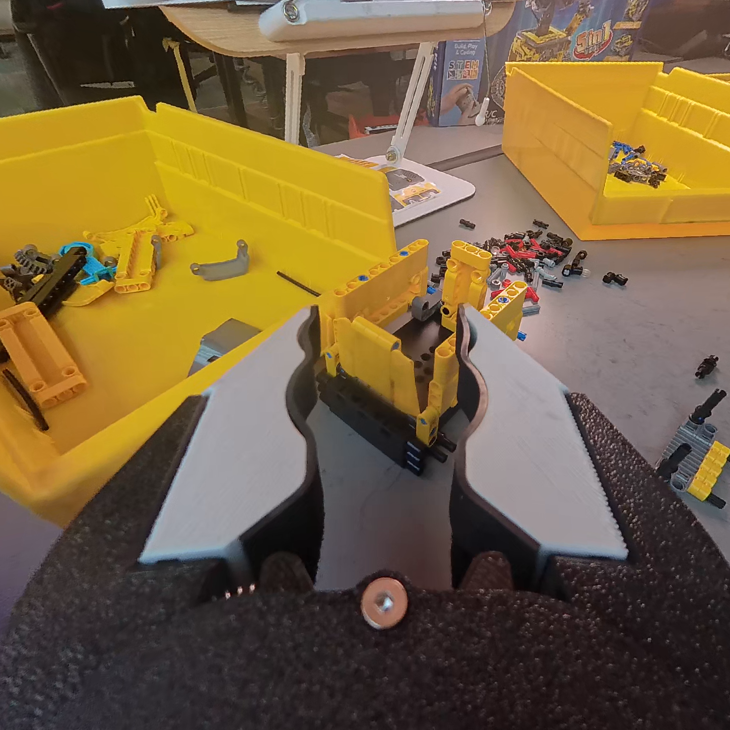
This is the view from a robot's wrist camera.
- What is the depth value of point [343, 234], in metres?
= 0.26
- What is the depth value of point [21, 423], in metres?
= 0.21
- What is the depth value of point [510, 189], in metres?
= 0.45
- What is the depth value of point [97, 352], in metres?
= 0.27
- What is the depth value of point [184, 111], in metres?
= 0.32
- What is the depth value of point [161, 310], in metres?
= 0.30
